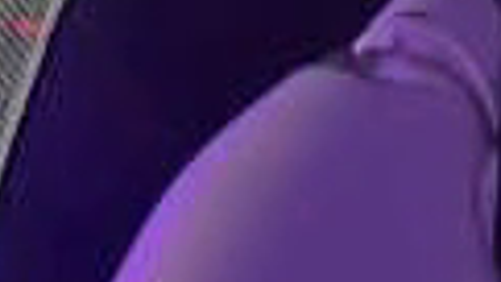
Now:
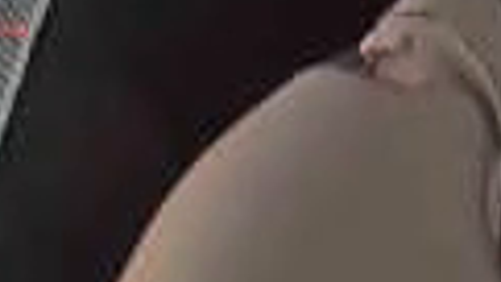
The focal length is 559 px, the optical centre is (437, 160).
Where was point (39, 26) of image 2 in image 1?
[53, 24]
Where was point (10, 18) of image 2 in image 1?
[24, 16]
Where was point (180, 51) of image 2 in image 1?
[194, 53]
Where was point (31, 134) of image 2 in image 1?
[44, 132]
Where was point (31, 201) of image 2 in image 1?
[43, 198]
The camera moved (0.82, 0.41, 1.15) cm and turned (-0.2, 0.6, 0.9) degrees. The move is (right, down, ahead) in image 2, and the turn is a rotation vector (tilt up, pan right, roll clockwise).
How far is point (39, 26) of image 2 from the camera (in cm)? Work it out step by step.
Same point in image 1: (53, 24)
Lens distortion: too large to triangulate
Estimated depth ≈ 109.3 cm
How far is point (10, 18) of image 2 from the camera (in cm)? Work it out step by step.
Same point in image 1: (24, 16)
Lens distortion: too large to triangulate
Estimated depth ≈ 105.8 cm
